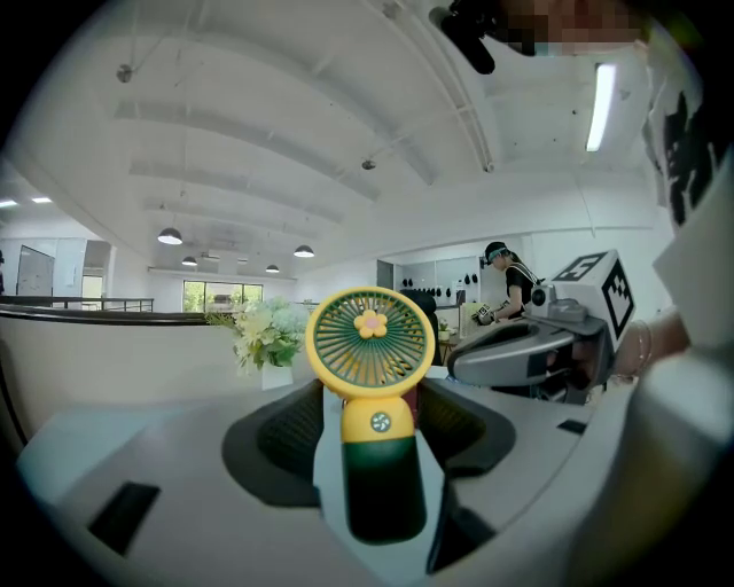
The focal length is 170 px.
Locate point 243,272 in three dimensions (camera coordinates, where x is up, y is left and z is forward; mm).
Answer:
(785, 4130, 5016)

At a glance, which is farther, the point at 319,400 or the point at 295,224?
the point at 295,224

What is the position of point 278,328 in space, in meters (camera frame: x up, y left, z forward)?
(-0.054, 0.146, 0.261)

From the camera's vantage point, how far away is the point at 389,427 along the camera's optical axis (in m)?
0.07

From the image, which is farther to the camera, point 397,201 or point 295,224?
point 295,224

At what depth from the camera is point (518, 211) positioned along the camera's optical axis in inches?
85.93

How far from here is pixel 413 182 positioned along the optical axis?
3.31m

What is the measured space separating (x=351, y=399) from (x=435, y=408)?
0.131 ft

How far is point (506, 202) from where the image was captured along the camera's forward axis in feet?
7.53

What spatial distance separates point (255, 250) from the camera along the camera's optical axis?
202.65 inches

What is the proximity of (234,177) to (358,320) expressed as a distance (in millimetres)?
4427

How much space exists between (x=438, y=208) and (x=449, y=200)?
25.8cm

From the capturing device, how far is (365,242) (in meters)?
4.31

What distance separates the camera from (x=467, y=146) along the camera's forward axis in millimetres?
2052

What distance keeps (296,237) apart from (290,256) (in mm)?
907

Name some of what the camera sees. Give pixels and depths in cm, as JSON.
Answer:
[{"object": "fan", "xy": [371, 334], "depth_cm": 9.3}]

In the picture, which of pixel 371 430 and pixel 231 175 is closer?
pixel 371 430

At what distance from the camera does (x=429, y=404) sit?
0.07 m
